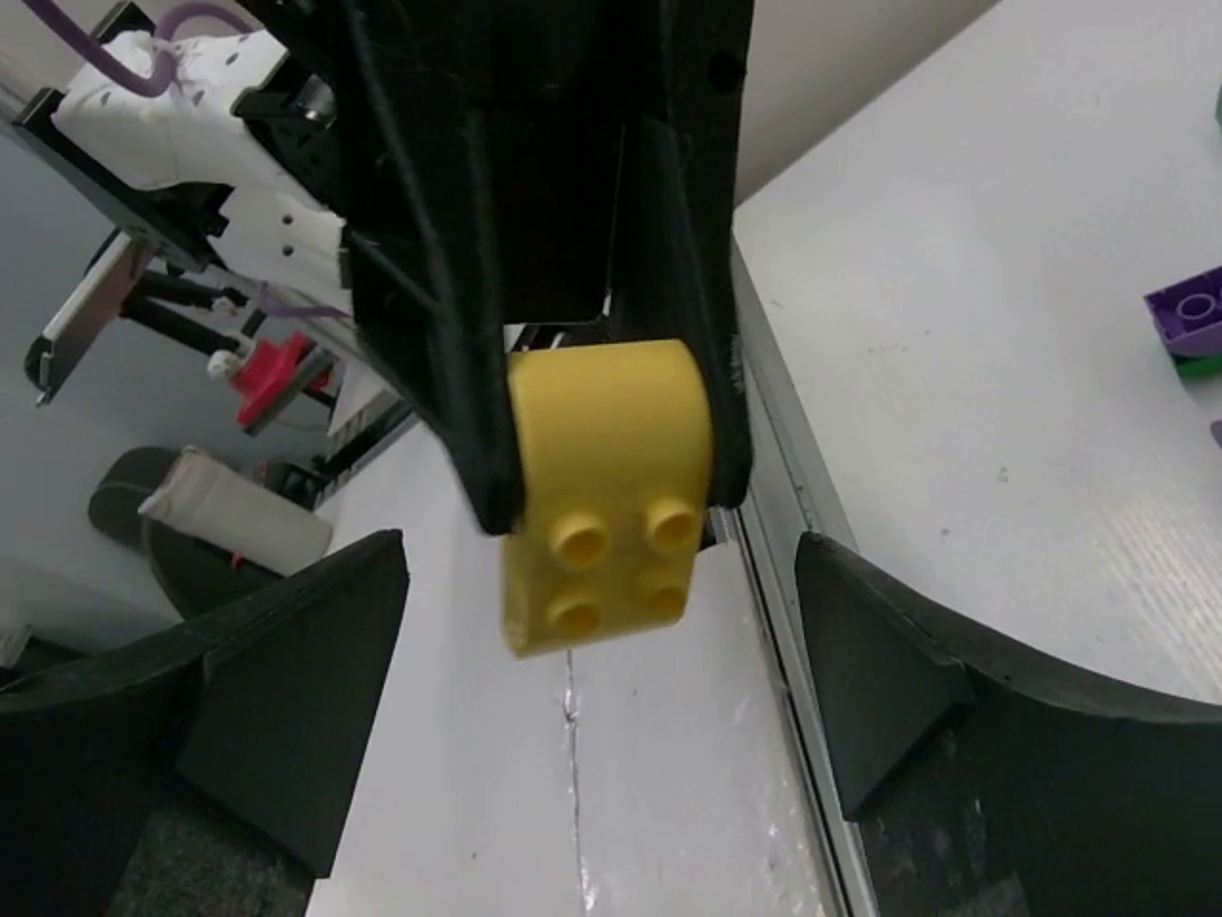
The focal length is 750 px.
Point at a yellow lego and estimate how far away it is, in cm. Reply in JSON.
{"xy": [613, 415], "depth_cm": 11.8}
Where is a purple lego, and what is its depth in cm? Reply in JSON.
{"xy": [1186, 310], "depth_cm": 32.9}
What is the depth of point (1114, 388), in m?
0.360
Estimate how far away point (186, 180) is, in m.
0.395
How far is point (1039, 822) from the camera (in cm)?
6.0
